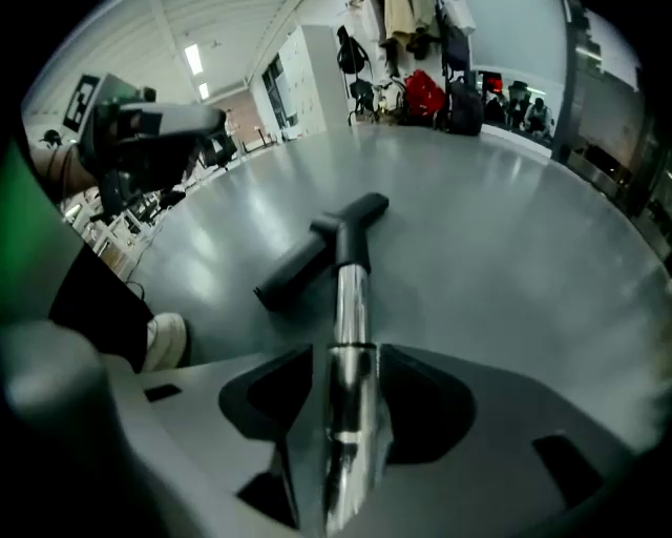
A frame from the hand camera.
1. Guess how far the point at [398, 331] is from the lens. Reply in plain English.
Estimated at 155 mm.
2. Please report the distance between the lens and the point at [421, 185]. Reply in plain English.
About 332 mm.
3. Roughly how far is the point at [421, 185] from the point at [246, 311] in the actual scene? Reply in plain English.
roughly 438 mm
4. please estimate depth for the point at [471, 344]
Reply in plain English.
The point at [471, 344] sits about 128 mm away.
5. What depth would a depth sensor at the camera report for the point at [246, 311]? Reply in plain English.
The depth is 208 mm.
